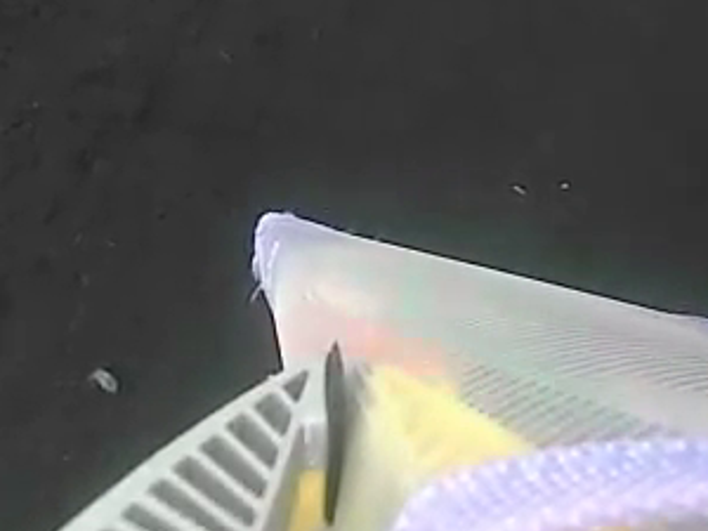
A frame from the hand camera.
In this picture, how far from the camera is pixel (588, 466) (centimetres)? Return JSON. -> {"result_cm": 9.3}
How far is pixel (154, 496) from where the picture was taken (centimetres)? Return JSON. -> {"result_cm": 10.4}
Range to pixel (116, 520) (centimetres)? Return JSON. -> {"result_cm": 10.1}
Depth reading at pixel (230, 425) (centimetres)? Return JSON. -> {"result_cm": 11.6}
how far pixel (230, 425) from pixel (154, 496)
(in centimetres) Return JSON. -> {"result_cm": 1.4}
